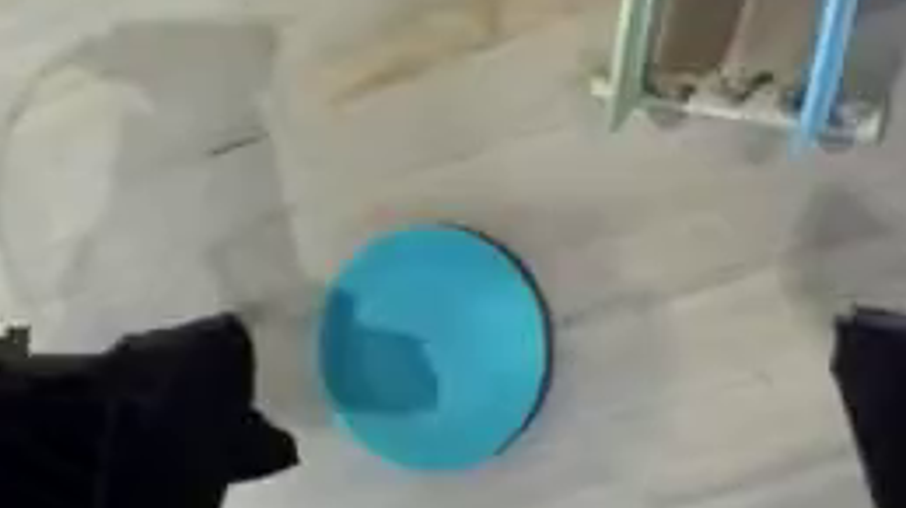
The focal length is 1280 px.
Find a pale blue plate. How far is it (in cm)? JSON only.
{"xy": [432, 327], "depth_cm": 60.3}
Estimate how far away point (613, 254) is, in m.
0.58
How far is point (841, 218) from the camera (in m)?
0.55
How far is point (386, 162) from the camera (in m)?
0.61
